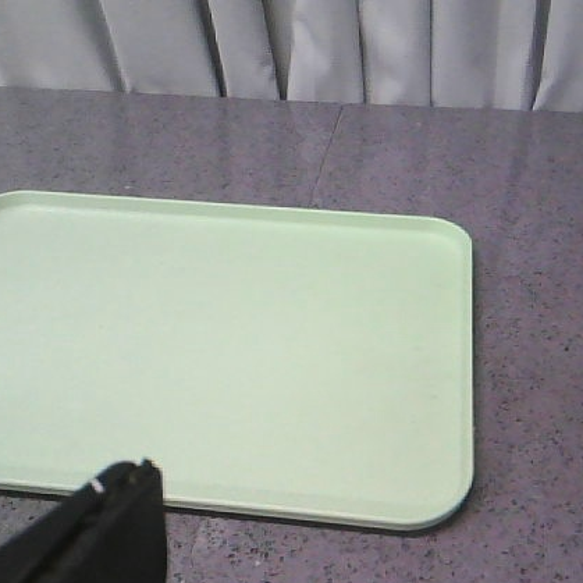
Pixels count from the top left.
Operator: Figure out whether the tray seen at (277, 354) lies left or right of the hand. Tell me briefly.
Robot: The tray seen at (277, 354)? left.
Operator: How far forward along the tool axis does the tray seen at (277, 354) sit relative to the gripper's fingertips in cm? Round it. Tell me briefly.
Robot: 28 cm more.
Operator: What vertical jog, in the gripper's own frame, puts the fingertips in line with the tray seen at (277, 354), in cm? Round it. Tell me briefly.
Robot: Go 9 cm down.
